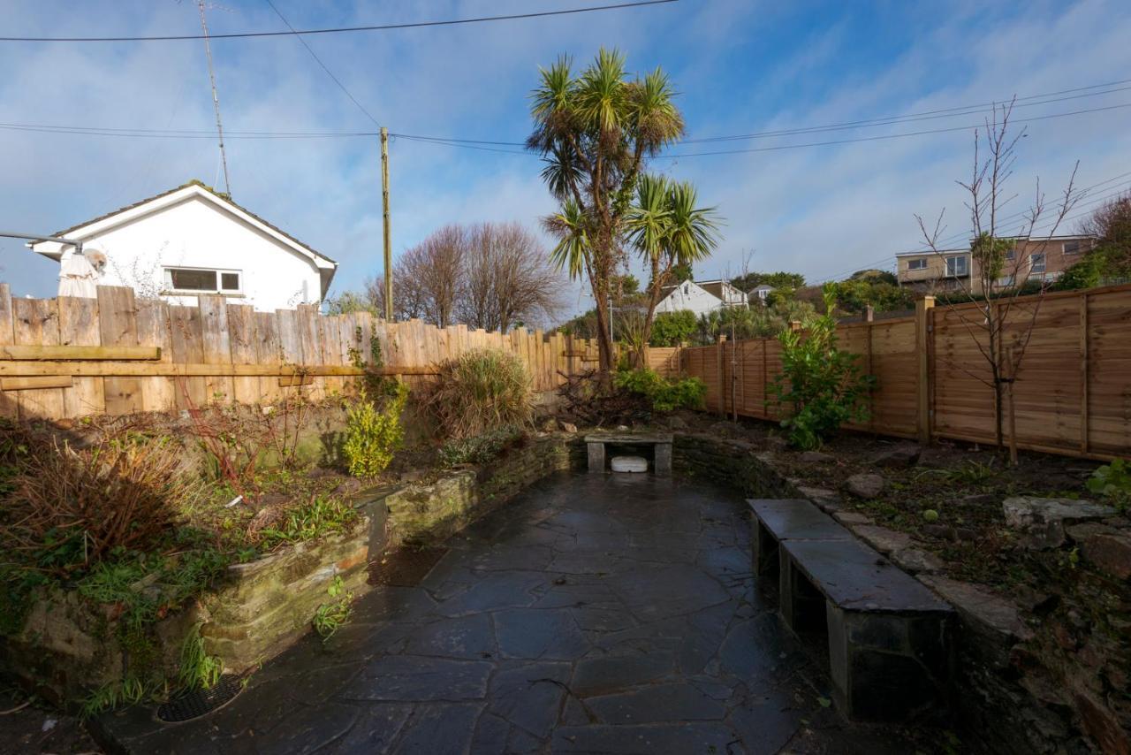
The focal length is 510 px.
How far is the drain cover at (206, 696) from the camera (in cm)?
209.6
